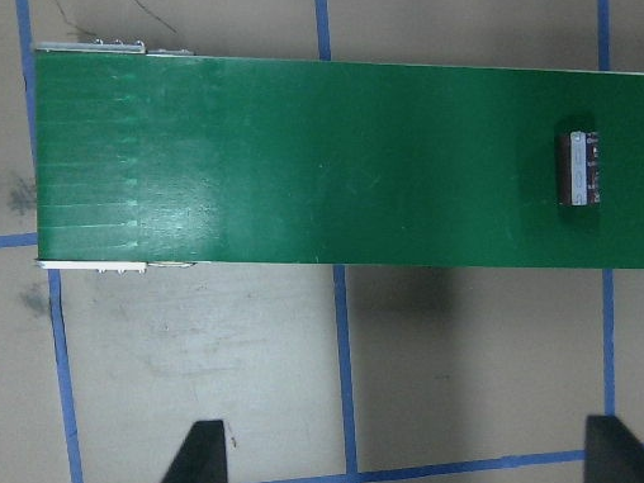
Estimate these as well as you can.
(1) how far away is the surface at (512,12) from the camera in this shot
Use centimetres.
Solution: approx. 49.2 centimetres
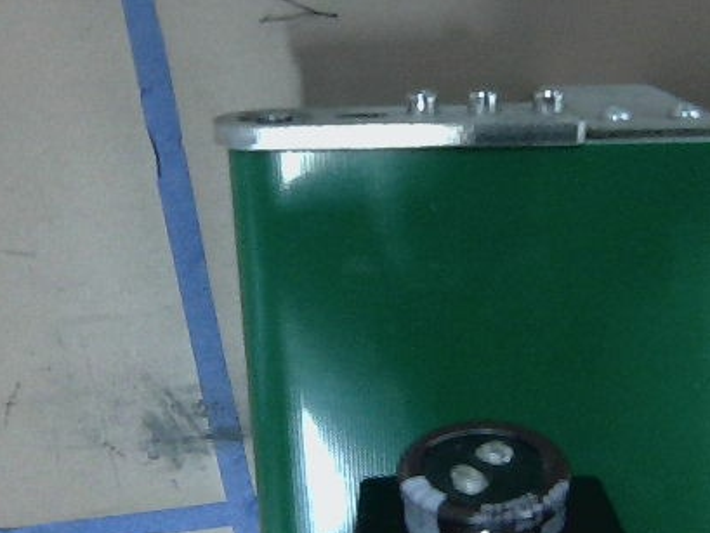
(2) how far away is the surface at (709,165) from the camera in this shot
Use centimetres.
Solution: approx. 17.6 centimetres
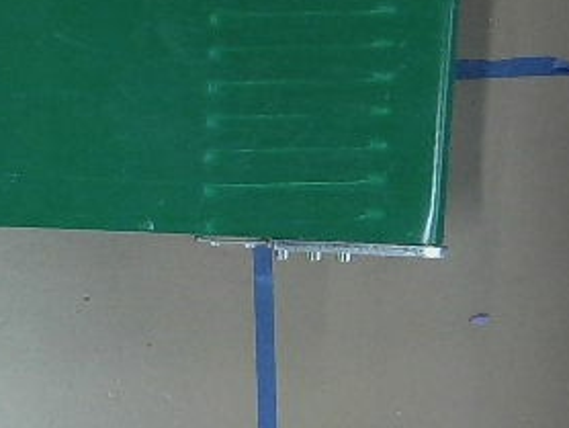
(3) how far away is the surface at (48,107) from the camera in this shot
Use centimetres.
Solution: approx. 41.6 centimetres
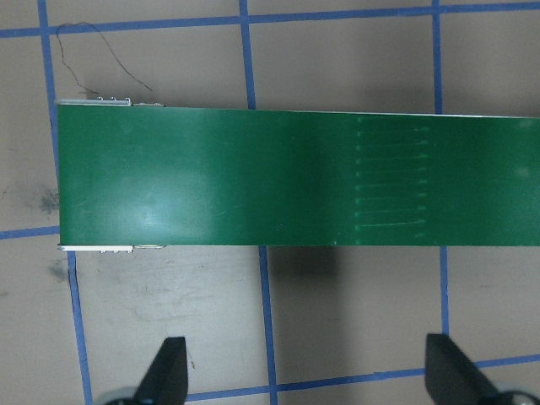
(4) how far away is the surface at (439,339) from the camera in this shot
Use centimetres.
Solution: approx. 13.8 centimetres
